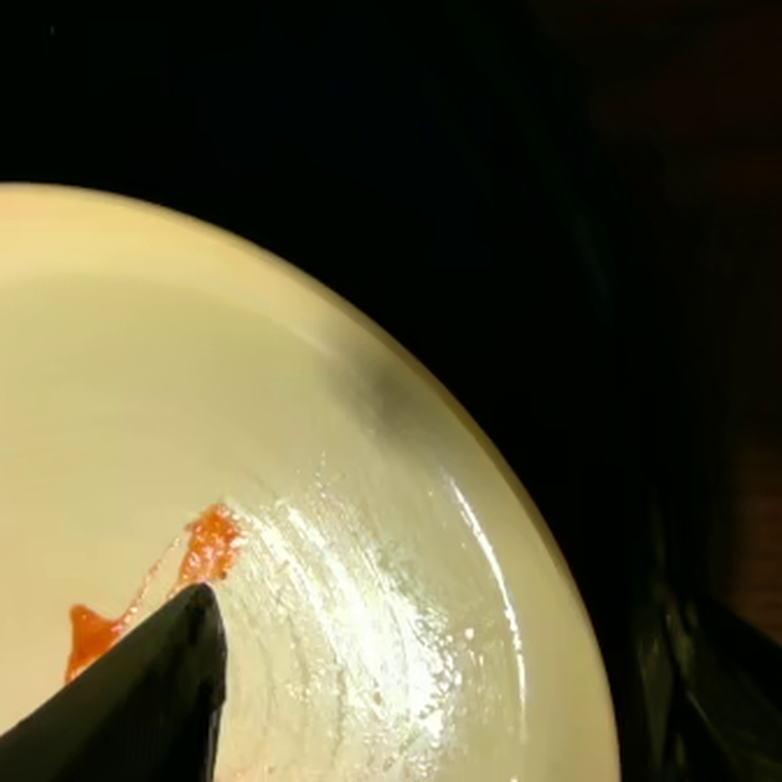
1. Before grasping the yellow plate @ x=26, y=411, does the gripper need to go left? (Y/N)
Y.
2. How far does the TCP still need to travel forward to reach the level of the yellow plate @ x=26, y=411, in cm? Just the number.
5.3
